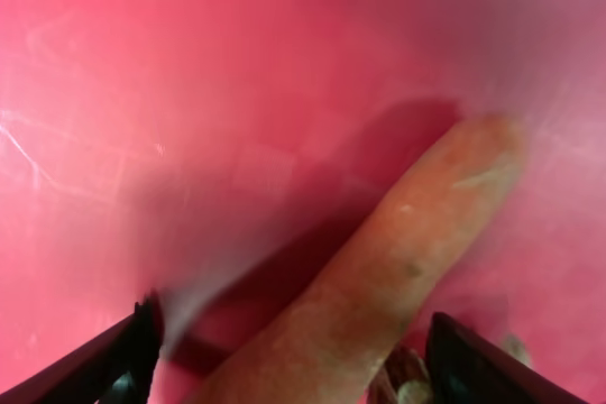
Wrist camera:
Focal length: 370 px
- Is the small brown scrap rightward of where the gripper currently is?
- yes
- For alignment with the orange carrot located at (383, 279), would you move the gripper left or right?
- Looks like right.
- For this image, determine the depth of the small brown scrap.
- Around 9.5 cm.
